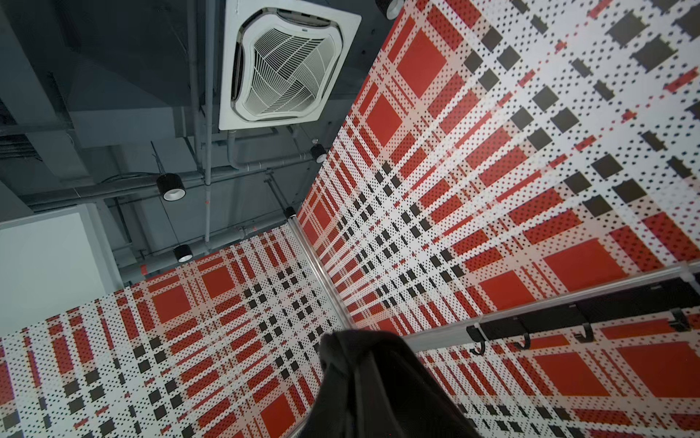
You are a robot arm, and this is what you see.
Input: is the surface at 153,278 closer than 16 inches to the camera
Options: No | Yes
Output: No
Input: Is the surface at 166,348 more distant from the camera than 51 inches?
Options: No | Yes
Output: No
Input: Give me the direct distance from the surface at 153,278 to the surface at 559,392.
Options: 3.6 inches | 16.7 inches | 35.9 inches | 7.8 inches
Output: 35.9 inches
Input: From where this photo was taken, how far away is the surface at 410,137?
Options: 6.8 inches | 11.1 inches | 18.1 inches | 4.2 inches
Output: 18.1 inches
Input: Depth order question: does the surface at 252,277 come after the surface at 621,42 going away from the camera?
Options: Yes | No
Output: Yes
